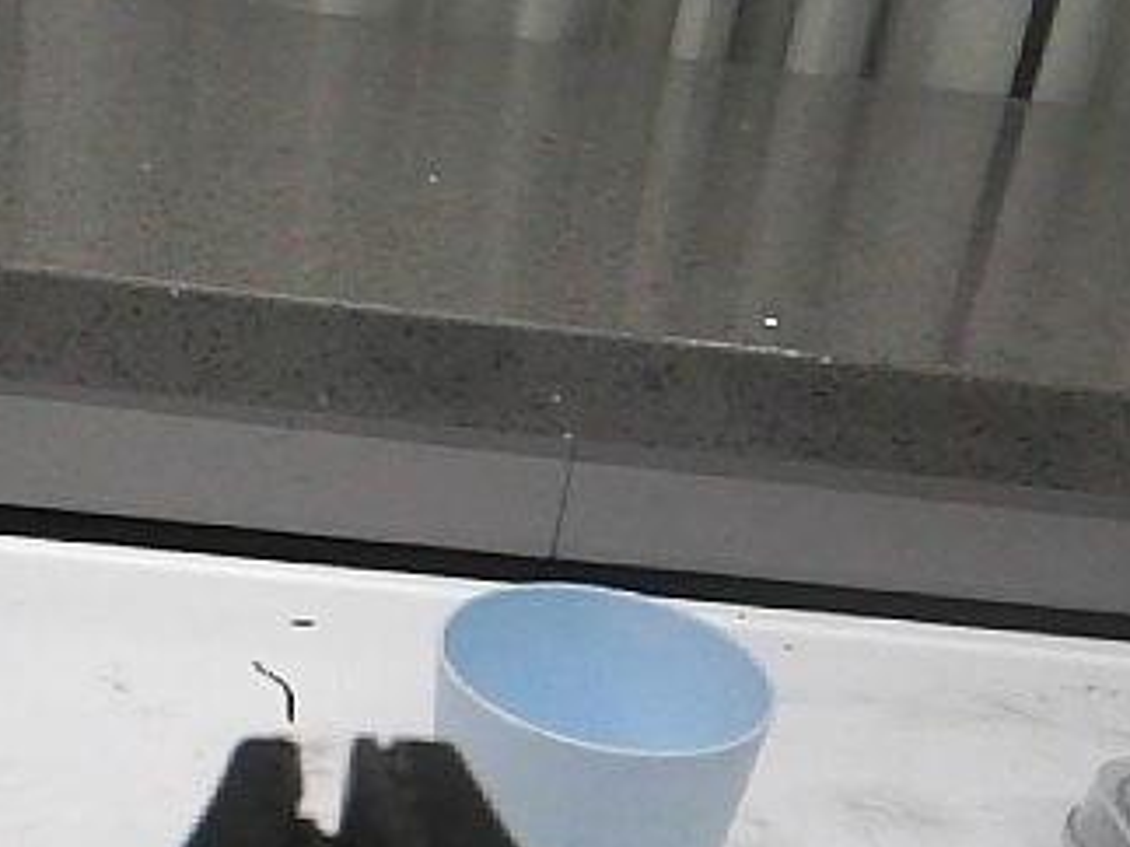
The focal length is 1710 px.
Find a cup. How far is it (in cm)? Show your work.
Pixel: (606, 764)
Opposite edges: (436, 701), (729, 824)
Apparent span = √((729 - 436)² + (824 - 701)²) = 318 px
Real span ≈ 6.8 cm
Depth = focal length · real span / apparent span = 1710 · 6.8 / 318 = 36.6 cm
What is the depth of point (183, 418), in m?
0.583
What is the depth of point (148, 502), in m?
0.599
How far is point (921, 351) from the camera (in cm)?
59.5
